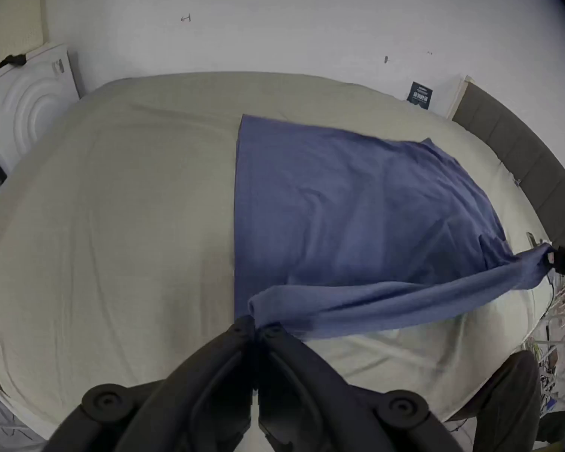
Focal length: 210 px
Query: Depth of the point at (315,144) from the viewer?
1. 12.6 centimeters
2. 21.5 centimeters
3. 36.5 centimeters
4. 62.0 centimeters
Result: 3.
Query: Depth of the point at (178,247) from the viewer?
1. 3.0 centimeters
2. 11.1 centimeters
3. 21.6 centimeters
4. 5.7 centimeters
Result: 3.
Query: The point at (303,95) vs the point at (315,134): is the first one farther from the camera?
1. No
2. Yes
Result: 2.
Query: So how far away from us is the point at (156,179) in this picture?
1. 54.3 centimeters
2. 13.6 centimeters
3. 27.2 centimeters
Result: 3.
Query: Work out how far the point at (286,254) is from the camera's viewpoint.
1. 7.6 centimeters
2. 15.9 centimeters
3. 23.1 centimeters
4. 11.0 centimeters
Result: 3.
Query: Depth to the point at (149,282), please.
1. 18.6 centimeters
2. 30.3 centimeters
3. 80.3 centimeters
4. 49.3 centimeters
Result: 1.
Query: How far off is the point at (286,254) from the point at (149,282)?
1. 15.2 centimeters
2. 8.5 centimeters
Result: 1.
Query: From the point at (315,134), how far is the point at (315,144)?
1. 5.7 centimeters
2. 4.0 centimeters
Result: 2.
